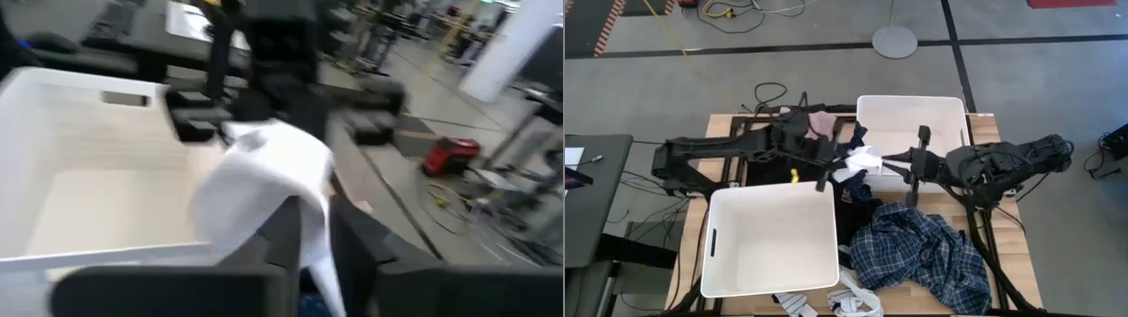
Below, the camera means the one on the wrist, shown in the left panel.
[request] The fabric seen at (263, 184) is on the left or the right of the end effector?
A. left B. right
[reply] A.
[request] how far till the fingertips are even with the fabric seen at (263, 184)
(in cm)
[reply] 0.9 centimetres
